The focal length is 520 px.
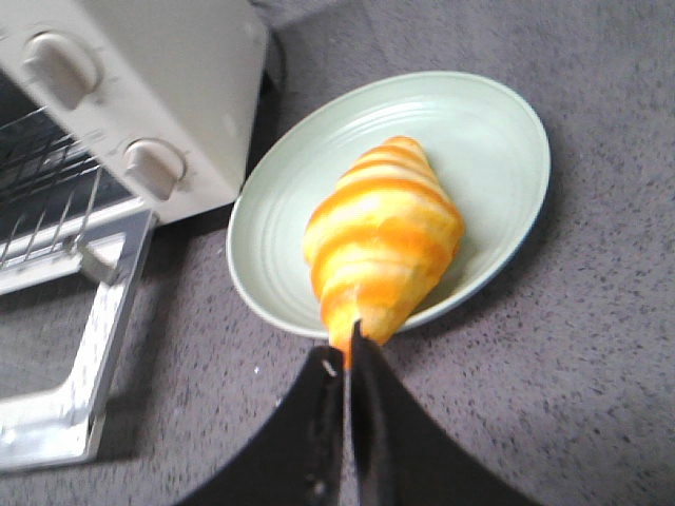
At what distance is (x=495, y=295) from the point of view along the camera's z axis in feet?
0.854

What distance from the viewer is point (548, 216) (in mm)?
274

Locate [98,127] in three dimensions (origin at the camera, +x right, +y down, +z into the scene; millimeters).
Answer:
(-135, -65, 300)

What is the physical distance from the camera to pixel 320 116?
0.371 m

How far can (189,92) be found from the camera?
0.318m

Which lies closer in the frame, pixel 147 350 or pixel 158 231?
pixel 147 350

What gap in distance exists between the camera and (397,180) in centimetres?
24.5

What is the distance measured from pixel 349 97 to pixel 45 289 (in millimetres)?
293

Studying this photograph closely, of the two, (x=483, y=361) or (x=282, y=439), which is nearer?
(x=282, y=439)

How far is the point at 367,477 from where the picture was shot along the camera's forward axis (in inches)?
3.55

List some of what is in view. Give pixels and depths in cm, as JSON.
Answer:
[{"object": "bread", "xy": [382, 235], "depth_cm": 23.4}]

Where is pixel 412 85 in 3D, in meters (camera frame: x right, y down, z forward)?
(0.053, -0.104, 0.349)

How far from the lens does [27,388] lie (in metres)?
0.370

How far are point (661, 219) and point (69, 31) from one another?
0.982 ft

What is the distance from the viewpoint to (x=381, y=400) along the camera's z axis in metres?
0.089

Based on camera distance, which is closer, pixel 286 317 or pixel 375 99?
pixel 286 317

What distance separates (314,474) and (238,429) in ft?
0.691

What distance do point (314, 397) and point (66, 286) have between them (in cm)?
39.3
